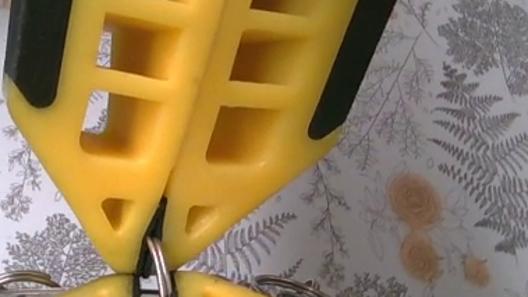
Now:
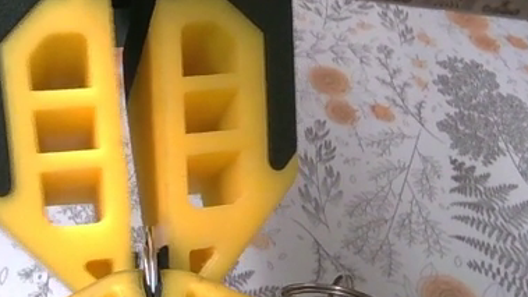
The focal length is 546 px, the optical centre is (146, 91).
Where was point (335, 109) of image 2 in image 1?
hidden
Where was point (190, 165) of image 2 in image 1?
moved
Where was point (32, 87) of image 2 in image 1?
moved
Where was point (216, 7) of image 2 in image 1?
moved
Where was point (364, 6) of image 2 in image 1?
out of view
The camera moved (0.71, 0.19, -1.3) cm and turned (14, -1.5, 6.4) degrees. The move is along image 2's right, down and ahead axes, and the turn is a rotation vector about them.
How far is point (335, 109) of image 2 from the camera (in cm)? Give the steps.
Match in image 1: hidden, so can't triangulate
Depth by eye: about 48.5 cm
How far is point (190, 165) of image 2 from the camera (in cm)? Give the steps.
Match in image 1: it moved, so can't triangulate
Depth by eye: about 10.1 cm
